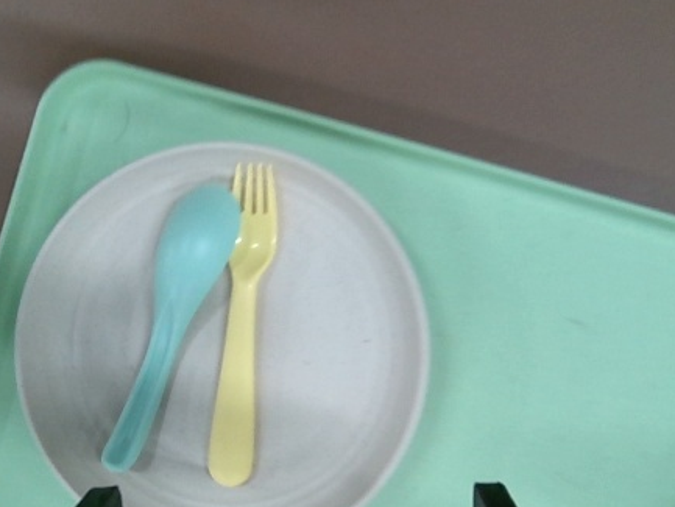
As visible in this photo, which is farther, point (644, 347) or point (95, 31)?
point (95, 31)

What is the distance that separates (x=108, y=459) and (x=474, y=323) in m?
0.190

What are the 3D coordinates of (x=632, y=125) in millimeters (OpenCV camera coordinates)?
(149, -64, 305)

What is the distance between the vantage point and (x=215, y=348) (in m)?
0.298

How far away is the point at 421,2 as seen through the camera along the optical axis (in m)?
0.314

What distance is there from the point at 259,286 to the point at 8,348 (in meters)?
0.133

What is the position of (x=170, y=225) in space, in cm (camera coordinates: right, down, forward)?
(-7.8, -1.3, 28.5)

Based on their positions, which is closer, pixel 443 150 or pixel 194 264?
pixel 194 264

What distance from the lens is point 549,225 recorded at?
0.991 feet

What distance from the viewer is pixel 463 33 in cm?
31.2

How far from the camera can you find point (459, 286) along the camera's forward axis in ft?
0.991

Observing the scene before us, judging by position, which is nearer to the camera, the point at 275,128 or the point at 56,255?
the point at 56,255

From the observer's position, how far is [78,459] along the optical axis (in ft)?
0.935

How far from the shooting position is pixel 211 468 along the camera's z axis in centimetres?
29.1

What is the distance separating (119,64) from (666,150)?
0.280 metres

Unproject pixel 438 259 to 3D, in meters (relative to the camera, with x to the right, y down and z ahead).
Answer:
(0.051, 0.003, 0.304)

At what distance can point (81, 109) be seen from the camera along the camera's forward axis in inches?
12.35

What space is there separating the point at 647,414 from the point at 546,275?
0.085 m

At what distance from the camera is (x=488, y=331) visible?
300 mm

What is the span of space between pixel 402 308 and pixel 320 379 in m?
0.054

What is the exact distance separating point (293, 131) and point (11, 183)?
0.500 feet
